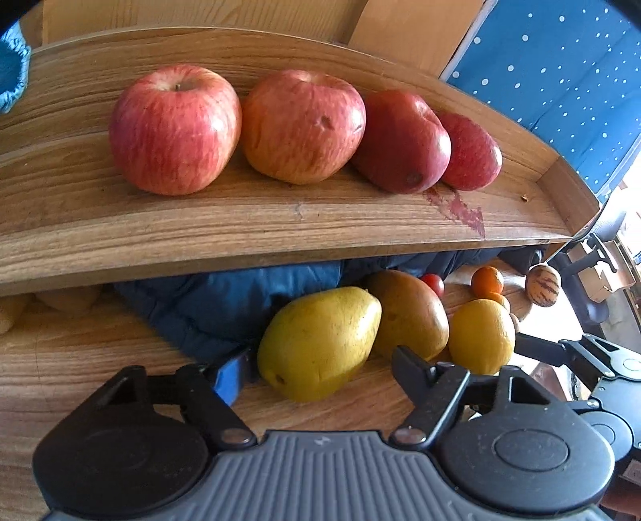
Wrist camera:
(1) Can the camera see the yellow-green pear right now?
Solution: yes
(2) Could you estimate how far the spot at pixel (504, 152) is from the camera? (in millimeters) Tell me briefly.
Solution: Around 274 millimeters.
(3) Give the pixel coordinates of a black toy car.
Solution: I can't spot any black toy car.
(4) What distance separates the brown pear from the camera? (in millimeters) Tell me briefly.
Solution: About 167 millimeters.
